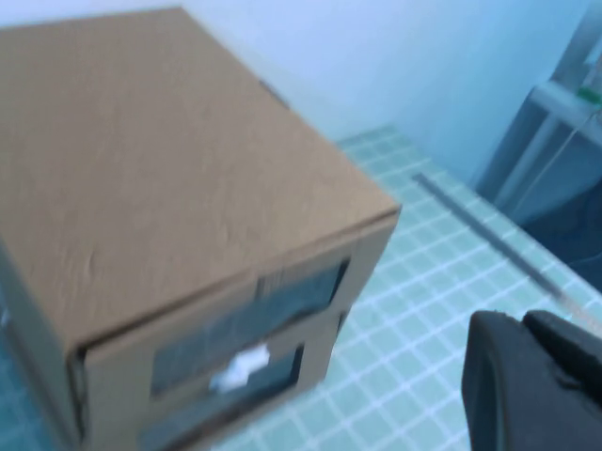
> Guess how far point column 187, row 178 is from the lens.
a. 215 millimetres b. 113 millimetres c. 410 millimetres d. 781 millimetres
c. 410 millimetres
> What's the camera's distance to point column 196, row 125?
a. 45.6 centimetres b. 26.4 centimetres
a. 45.6 centimetres
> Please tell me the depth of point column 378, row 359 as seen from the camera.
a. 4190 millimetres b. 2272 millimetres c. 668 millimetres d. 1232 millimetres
c. 668 millimetres
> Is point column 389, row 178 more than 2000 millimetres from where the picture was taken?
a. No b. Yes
a. No
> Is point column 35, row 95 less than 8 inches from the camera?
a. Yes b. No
b. No
